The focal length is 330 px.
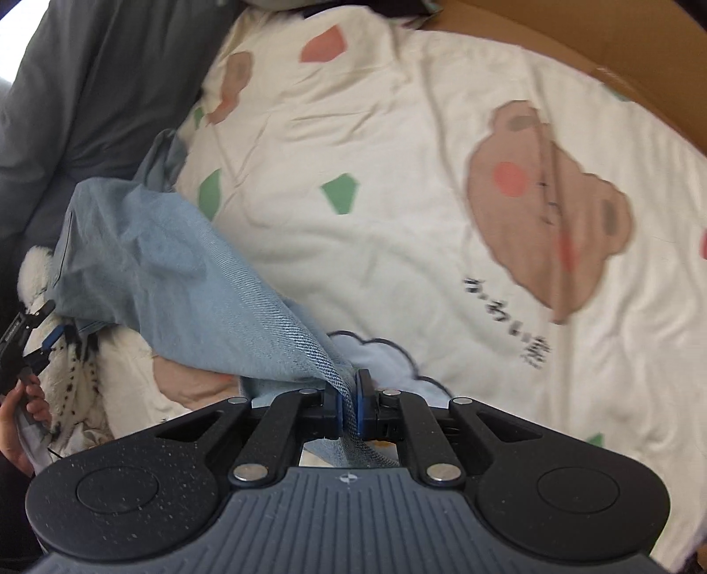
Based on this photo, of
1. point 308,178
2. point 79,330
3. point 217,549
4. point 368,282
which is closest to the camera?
point 217,549

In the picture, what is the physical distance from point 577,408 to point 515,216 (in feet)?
0.60

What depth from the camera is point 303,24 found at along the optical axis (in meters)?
0.36

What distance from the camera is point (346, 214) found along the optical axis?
1.126 feet

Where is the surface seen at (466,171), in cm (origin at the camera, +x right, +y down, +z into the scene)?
(11.8, -12.5, 29.9)

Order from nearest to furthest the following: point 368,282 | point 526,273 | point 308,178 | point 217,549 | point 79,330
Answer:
point 217,549 < point 526,273 < point 368,282 < point 308,178 < point 79,330

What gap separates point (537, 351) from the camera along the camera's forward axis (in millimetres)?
244

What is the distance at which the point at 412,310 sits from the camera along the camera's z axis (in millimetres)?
296

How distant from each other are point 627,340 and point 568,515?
272 mm

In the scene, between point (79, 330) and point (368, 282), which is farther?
point (79, 330)

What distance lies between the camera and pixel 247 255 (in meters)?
0.39

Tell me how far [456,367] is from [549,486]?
0.23 meters

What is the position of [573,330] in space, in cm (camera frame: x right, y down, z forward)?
(19.3, 2.9, 23.5)

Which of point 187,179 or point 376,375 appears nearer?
point 376,375

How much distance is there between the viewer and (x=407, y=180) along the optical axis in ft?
1.06

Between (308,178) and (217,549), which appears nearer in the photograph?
(217,549)

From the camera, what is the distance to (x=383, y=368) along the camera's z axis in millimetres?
295

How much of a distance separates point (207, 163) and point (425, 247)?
1.192ft

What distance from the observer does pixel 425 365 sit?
0.28 meters

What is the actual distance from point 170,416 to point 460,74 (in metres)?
0.59

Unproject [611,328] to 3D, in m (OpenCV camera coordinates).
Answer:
(0.231, 0.028, 0.219)

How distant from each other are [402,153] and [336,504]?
34.5cm

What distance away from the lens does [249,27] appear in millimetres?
416
